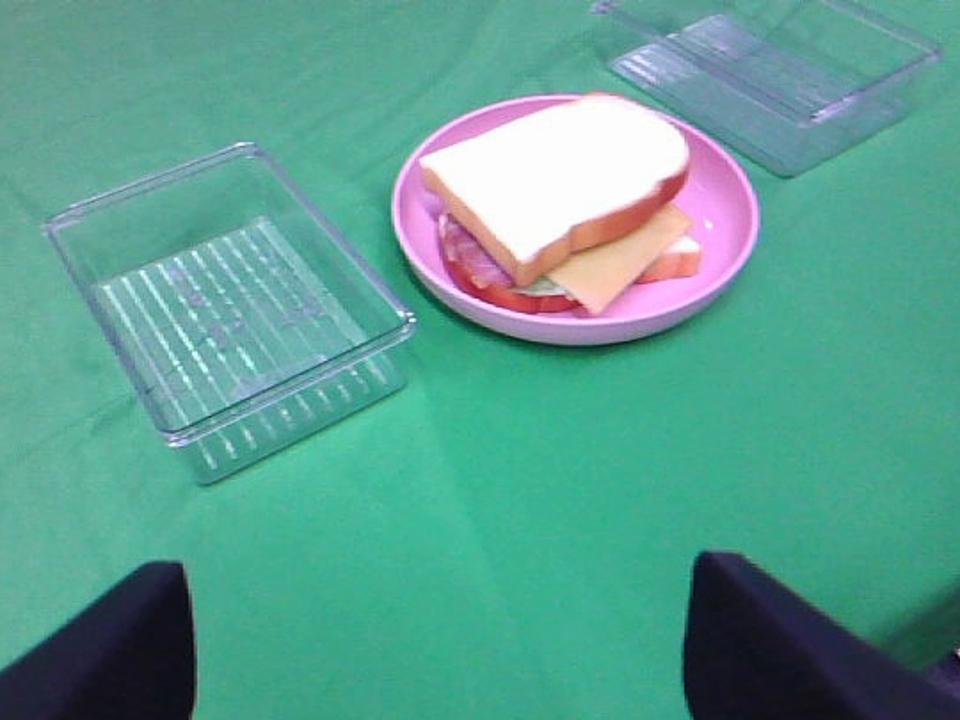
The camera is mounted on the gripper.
The off-center distance of the green cloth at (x=441, y=591) from the gripper centerline is 0.6 cm to the right.
In the gripper's forward direction, the gap from the tips to the green cloth at (x=441, y=591) measures 23.2 cm.
